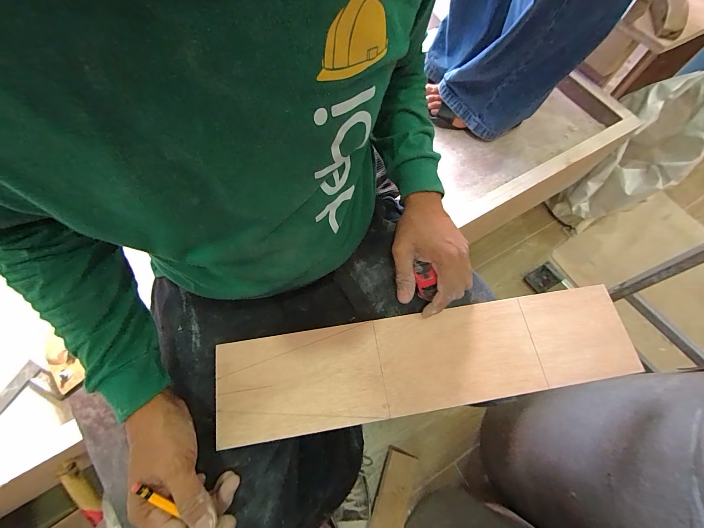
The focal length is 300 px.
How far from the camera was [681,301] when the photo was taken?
1086 millimetres

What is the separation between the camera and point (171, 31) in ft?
0.539

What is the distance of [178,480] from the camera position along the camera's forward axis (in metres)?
0.286

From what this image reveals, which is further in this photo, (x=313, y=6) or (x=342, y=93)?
(x=342, y=93)

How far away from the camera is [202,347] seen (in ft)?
1.321

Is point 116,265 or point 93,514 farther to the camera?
point 93,514

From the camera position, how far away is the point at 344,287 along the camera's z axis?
1.415 ft

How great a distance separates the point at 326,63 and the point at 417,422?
2.880ft

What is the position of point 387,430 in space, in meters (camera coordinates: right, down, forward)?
(0.097, 0.458, 0.836)

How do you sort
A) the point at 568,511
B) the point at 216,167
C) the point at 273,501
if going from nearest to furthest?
the point at 216,167 → the point at 273,501 → the point at 568,511

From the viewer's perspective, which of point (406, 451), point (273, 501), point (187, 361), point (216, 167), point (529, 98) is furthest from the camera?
point (406, 451)

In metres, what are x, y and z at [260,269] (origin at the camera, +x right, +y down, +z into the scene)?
(-0.105, 0.006, 0.348)

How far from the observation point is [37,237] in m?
0.303

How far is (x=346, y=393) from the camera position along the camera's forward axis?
373 mm

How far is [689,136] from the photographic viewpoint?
2.428ft

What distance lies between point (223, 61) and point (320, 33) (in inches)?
2.62

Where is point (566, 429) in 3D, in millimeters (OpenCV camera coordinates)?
(381, 293, 541)

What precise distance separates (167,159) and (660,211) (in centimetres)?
158.4

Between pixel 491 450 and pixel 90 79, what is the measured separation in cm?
101.2

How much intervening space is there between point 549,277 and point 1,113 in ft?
3.669

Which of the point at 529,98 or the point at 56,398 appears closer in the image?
the point at 56,398

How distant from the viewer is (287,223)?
1.068 feet

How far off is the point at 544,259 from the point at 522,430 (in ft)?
2.003
